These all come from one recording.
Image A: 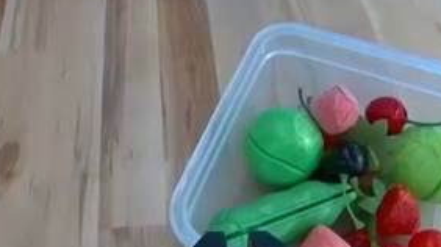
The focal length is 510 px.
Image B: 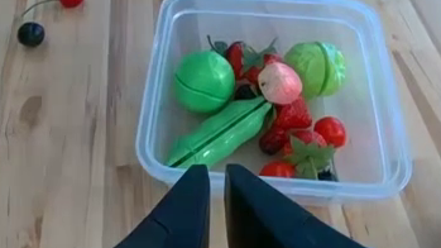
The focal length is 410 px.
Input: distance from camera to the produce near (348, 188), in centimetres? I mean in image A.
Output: 33
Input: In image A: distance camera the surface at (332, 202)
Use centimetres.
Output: 33
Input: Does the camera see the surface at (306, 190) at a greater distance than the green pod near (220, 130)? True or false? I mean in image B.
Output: False.
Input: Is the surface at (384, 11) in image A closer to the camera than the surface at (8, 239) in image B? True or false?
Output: False.
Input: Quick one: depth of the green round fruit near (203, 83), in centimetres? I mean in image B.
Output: 36
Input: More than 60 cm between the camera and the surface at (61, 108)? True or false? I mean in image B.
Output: False.
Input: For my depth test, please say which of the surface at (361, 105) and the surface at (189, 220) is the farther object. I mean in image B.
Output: surface at (361, 105)
